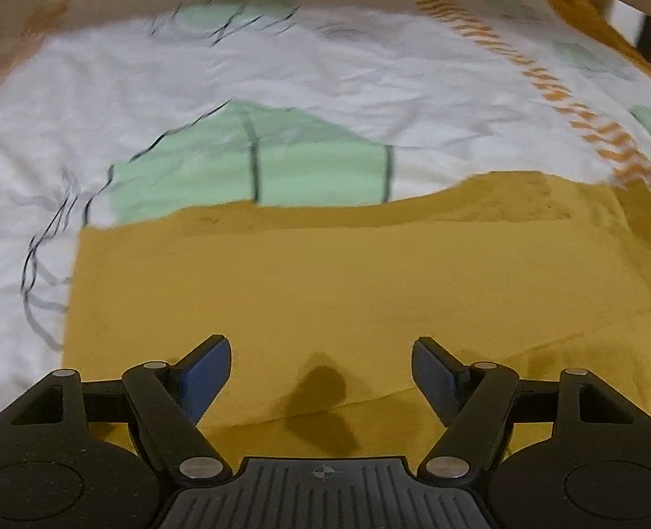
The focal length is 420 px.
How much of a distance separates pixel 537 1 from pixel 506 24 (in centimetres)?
27.3

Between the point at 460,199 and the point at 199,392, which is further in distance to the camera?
the point at 460,199

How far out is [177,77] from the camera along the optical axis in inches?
17.24

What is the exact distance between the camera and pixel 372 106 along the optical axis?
39.0 centimetres

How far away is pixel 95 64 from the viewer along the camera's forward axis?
0.46 m

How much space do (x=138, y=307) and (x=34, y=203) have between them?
17.0 cm

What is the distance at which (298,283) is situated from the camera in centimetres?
23.3

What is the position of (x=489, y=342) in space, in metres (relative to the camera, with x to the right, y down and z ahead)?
(0.087, 0.042, 0.208)

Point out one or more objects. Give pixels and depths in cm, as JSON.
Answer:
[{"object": "mustard-yellow garment", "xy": [356, 279], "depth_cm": 23.7}]

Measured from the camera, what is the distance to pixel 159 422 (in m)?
0.07

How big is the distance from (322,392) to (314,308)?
50mm

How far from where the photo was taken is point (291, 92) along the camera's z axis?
410mm

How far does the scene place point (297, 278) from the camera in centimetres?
23.6

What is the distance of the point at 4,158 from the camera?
12.19 inches

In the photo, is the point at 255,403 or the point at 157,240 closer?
the point at 255,403

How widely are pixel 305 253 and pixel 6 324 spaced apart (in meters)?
0.19

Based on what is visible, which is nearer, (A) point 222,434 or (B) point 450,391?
(B) point 450,391

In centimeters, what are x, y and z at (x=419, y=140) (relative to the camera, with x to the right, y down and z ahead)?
(8.2, -10.8, 34.6)
